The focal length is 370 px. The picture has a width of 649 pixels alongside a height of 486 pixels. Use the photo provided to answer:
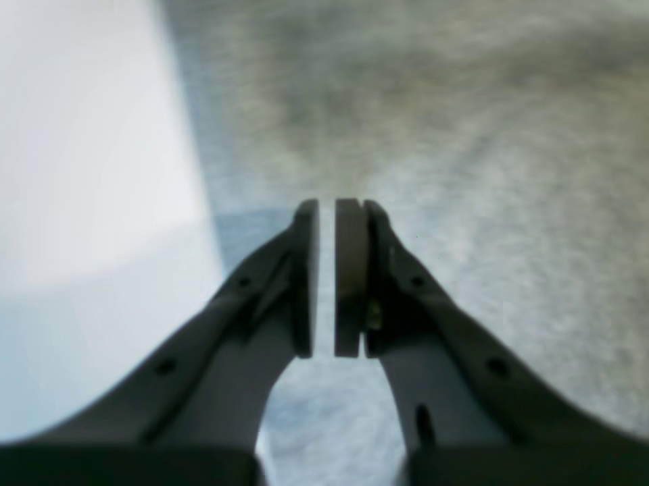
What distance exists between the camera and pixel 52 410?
0.588 feet

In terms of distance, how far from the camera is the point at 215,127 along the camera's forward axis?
0.147 m

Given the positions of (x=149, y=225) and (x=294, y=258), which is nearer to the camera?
(x=294, y=258)

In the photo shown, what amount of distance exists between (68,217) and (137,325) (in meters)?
0.055

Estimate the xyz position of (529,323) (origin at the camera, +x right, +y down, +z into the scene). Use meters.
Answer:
(0.085, 0.033, 0.148)

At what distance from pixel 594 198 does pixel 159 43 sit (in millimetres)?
178

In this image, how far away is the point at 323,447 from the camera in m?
0.164

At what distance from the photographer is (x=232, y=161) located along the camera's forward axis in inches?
5.89

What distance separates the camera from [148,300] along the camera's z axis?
0.162m

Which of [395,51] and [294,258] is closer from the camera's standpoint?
[294,258]

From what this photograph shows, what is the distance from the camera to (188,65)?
0.142 metres

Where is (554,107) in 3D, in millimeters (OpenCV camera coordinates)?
(88, -52, 137)

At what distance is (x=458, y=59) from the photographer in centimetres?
13.9

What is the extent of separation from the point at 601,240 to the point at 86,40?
21.8cm

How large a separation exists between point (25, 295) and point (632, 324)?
26.5 centimetres

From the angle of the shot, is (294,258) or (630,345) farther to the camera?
(630,345)

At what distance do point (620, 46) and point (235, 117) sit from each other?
146 mm

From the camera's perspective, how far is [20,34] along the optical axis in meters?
0.150

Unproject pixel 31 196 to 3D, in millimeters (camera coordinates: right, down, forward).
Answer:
(-127, -20, 163)

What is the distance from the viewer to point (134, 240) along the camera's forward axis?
159 mm

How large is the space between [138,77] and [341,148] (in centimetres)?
8.4
